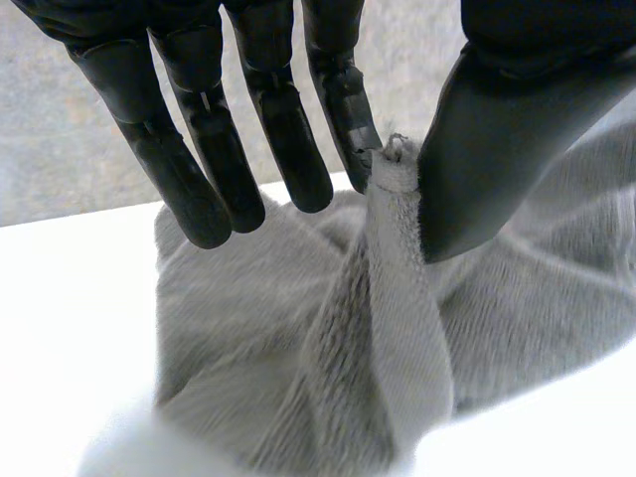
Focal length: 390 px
Operator: Estimate how far from the lens the surface at <405, 127> is. Report lengths in cm. Round it. Format: JSON
Robot: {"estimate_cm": 77}
Operator: Report the depth value at the surface at <366, 74>. Report lengths in cm. Round it. Format: JSON
Robot: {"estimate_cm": 70}
Operator: how far between the surface at <369, 81> and the surface at <376, 101>
Report lengths in cm. Round it. Format: JSON
Robot: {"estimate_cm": 4}
Operator: What depth would a depth sensor at the camera report for the surface at <433, 94>? Report lengths in cm. Round it. Format: JSON
Robot: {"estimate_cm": 77}
Operator: What's the range from the camera to the surface at <453, 18>? Report lengths in cm. Round it. Format: JSON
Robot: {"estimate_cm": 73}
Operator: Distance between the surface at <405, 127> and the surface at <453, 18> please
Report lengths in cm. Round it. Format: JSON
Robot: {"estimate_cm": 22}
